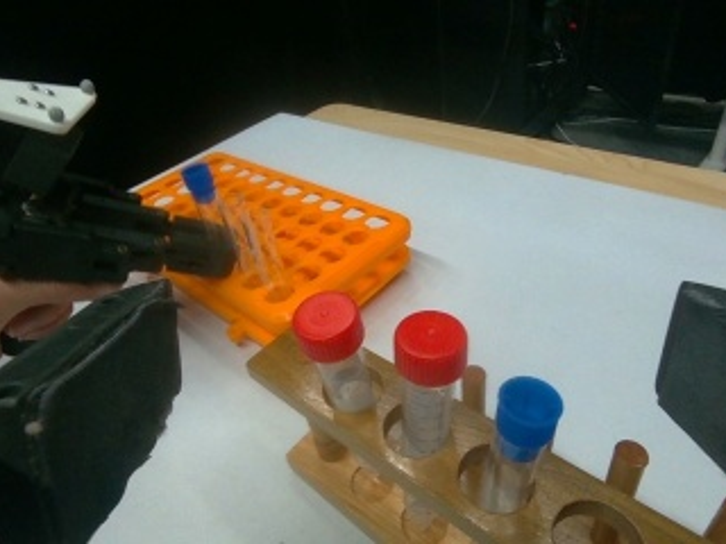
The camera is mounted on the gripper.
the red cap at (429, 334) how wide
Answer: 1.9 cm or so.
the blue cap at (529, 400) how wide
Answer: 1.4 cm or so.
How much length does the blue cap at (529, 400) have?
Answer: I'd guess 2.2 cm.
